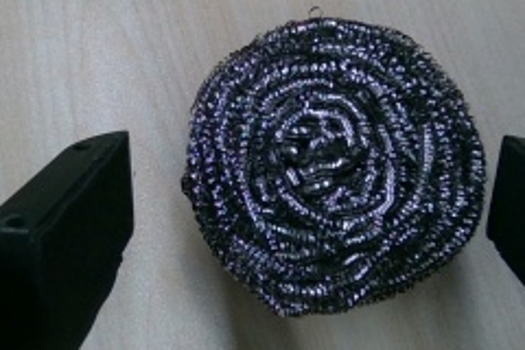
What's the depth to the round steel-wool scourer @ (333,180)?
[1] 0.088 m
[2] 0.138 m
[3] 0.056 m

[1] 0.088 m

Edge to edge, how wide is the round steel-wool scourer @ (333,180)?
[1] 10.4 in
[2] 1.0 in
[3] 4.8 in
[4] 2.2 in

[4] 2.2 in

